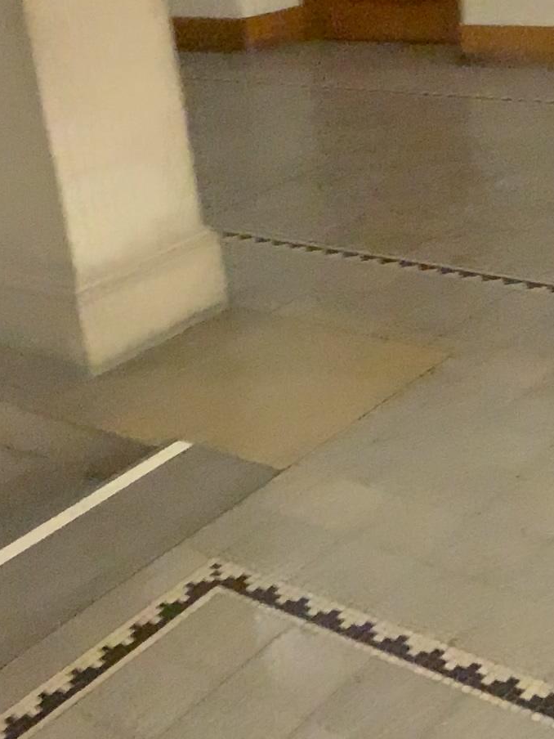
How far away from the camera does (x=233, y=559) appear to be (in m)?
2.82

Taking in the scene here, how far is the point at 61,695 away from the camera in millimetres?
2473

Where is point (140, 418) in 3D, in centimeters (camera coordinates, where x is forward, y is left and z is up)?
(352, 37, -13)

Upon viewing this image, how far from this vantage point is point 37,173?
3617 millimetres

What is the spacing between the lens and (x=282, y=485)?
3080 millimetres

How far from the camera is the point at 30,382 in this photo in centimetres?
388

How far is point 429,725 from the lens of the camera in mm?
2270

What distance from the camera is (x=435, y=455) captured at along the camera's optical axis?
3122mm

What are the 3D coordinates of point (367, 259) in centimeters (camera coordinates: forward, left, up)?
(441, -31, 38)

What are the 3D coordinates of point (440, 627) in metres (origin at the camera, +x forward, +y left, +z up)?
(2.52, -0.32, -0.49)

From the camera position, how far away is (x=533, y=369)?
11.4ft

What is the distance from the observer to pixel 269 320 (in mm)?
4009
